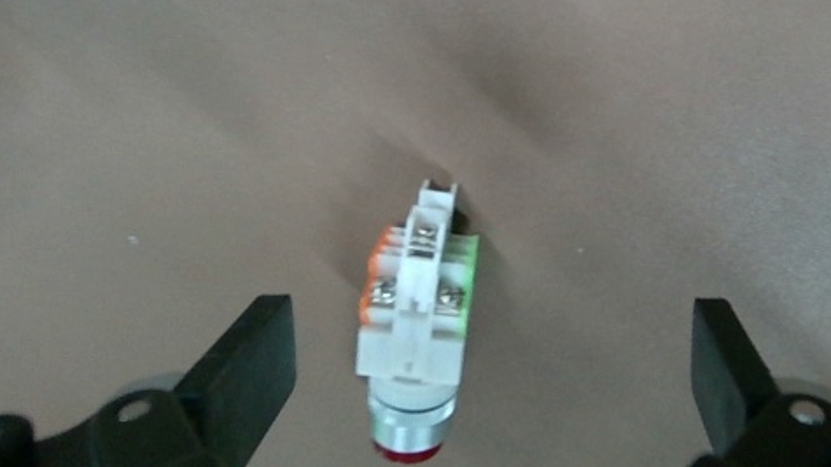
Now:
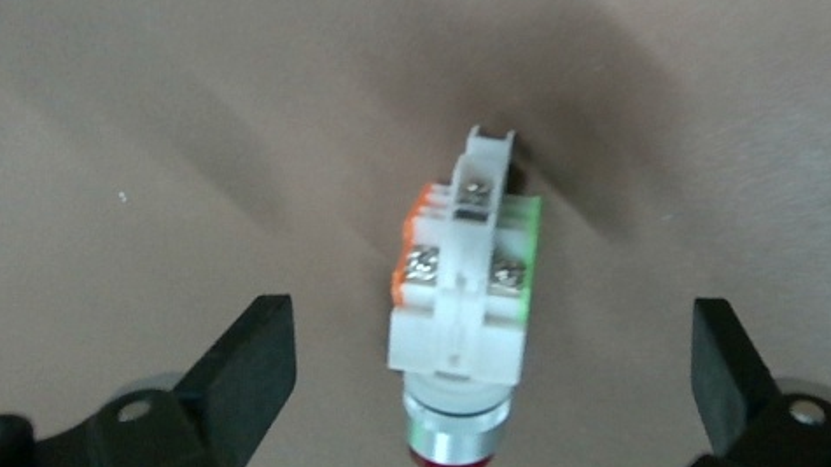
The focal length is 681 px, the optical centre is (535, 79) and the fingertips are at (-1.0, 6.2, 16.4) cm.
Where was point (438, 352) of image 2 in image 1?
[396, 360]
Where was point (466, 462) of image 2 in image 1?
[420, 450]
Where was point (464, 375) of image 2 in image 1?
[417, 378]
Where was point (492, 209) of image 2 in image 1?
[438, 248]
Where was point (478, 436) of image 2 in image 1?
[430, 428]
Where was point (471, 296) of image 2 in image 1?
[422, 316]
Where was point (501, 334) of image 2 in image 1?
[446, 345]
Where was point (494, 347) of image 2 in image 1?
[440, 355]
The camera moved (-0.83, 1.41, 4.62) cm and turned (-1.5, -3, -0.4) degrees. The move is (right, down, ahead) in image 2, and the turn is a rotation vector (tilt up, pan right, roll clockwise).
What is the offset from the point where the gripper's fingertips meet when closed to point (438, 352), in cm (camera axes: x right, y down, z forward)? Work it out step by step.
Match in image 1: (396, 360)
Lens distortion: small
Without the rotation = (396, 360) rotated by (1.5, 3, 0.4) degrees = (432, 336)
Shift in y = 336 - 352 = -16 px
Pixels from centre = 336 - 79 = 257 px
Depth = (focal length × move down - pixels from centre × move ahead) / shift = (681 × 1.41 - 257 × 4.62) / (-16) = (960.21 - 1187.34) / (-16) = -227.13 / (-16) = 14.2 cm
Right of the camera = (x - centre x) × depth / focal length = (438 - 535) × 14.2 / 681 = -2.0 cm
Down from the camera = (y - centre y) × depth / focal length = (352 - 79) × 14.2 / 681 = 5.7 cm
Offset = (right, down, depth) - fingertips = (-2.0, 5.7, 14.2) - (-1.0, 6.2, 16.4) = (-1.0, -0.5, -2.2) cm
Between the fingers? yes
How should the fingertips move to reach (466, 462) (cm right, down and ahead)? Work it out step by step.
Match in image 1: (420, 450)
Lens distortion: small
Without the rotation = (420, 450) rotated by (1.5, 3, 0.4) degrees = (455, 424)
Shift in y = 424 - 462 = -38 px
Pixels from centre = 424 - 79 = 345 px
Depth = (focal length × move down - pixels from centre × move ahead) / shift = (681 × 1.41 - 345 × 4.62) / (-38) = (960.21 - 1593.9) / (-38) = -633.69 / (-38) = 16.7 cm
Right of the camera ≈ -1.7 cm
Down from the camera ≈ 9.6 cm
Offset = (right, down, depth) - fingertips = (-1.7, 9.6, 16.7) - (-1.0, 6.2, 16.4) = (-0.7, 3.4, 0.3) cm
Between the fingers? no
